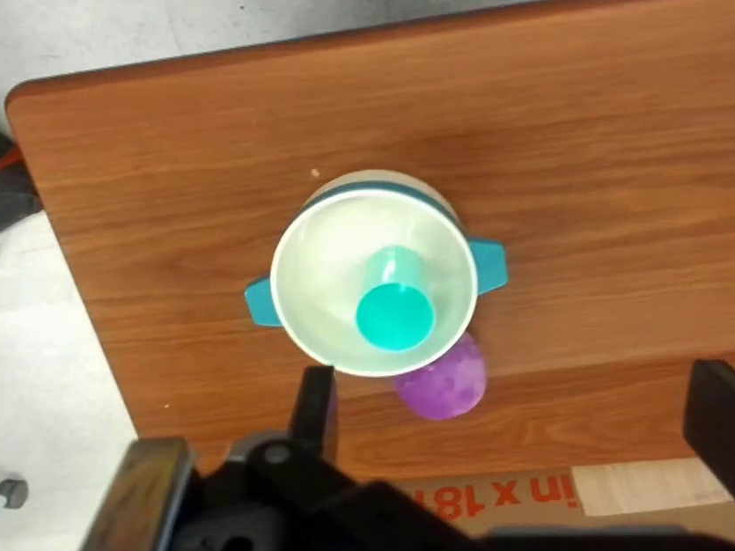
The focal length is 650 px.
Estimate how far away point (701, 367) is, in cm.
15.7
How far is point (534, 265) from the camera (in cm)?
44.3
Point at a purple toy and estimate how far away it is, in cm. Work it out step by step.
Location: (439, 390)
Edge pixels: (410, 408), (483, 361)
Size in the image = sqrt((483 - 410)^2 + (408 - 361)^2) = 87 px
True size ≈ 6.1 cm
Distance = focal length * true size / size in the image = 650 * 6.1 / 87 = 45.6 cm
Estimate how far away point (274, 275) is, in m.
0.386
